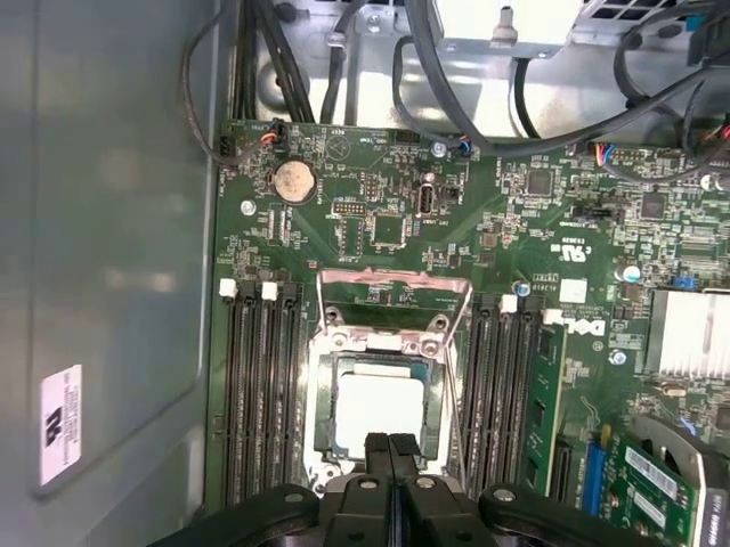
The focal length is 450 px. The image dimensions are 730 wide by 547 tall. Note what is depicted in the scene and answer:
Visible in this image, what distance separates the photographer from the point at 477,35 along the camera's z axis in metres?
0.144

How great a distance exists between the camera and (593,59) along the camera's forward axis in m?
0.236

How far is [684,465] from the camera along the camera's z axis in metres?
0.174

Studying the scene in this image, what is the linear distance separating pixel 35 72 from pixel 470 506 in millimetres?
147

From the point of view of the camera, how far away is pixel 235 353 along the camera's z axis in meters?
0.235

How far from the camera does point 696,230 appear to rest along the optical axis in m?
0.227

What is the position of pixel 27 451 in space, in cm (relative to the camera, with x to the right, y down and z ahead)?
(-8.7, 4.5, 11.6)

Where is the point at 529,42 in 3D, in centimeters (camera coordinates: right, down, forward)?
(5.4, -7.7, 14.5)

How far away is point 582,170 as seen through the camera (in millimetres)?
227

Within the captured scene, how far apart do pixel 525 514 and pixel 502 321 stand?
0.449ft

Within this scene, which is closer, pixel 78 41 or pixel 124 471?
pixel 78 41

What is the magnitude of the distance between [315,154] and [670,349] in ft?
0.660

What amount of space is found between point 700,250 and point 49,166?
0.278 metres

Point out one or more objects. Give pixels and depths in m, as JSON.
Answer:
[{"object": "cpu", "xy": [382, 407], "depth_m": 0.229}, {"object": "motherboard socket", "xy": [314, 393], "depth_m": 0.237}]

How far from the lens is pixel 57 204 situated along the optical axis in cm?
12.0

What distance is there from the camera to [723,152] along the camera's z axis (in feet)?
0.716

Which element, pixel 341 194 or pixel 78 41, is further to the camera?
pixel 341 194

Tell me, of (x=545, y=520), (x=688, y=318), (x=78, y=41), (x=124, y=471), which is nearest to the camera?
(x=545, y=520)
